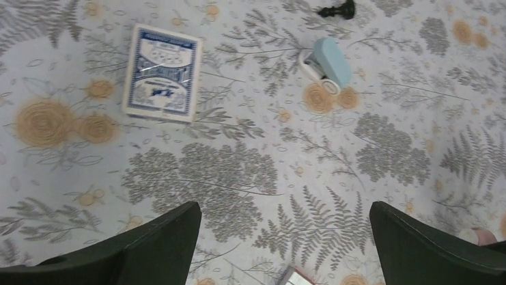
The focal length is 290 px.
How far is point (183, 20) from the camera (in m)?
0.32
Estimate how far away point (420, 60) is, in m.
0.43
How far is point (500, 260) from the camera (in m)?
0.07
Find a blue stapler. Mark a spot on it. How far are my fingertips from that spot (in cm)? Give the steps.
Where the fingertips would meet: at (286, 204), depth ≈ 14.9 cm
Blue stapler: at (322, 63), depth ≈ 32.7 cm
Ahead = object depth - fingertip depth = 32.7 - 14.9 = 17.8 cm
Right of the fingertips ≈ 3.8 cm
Down from the fingertips ≈ -13.5 cm
Total distance = √(ahead² + right² + down²) = √(17.8² + 3.8² + (-13.5)²) = 22.7 cm
